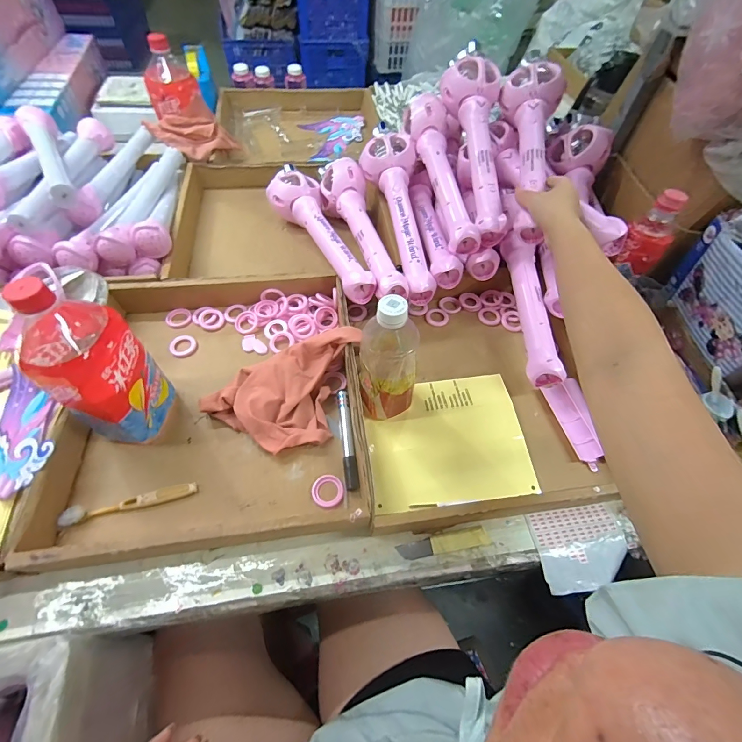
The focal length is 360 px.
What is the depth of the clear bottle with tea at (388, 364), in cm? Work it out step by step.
Opposite edges: (392, 293), (382, 420)
Real size across the view ≈ 15.0 cm
Size in the image = √((392 - 382)² + (420 - 293)²) = 127 px
Distance = focal length · real size / size in the image = 360 · 15.0 / 127 = 42.5 cm
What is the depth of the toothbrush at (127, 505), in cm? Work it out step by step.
Opposite edges: (57, 521), (198, 487)
Real size across the view ≈ 16.5 cm
Size in the image = √((198 - 57)² + (521 - 487)²) = 145 px
Distance = focal length · real size / size in the image = 360 · 16.5 / 145 = 41.0 cm
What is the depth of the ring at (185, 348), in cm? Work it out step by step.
Opposite edges: (168, 346), (198, 346)
Real size across the view ≈ 4.5 cm
Size in the image = 198 - 168 = 30 px
Distance = focal length · real size / size in the image = 360 · 4.5 / 30 = 54.0 cm
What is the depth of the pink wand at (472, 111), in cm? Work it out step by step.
Opposite edges: (477, 55), (483, 247)
Real size across the view ≈ 31.3 cm
Size in the image = √((483 - 477)² + (247 - 55)²) = 192 px
Distance = focal length · real size / size in the image = 360 · 31.3 / 192 = 58.7 cm
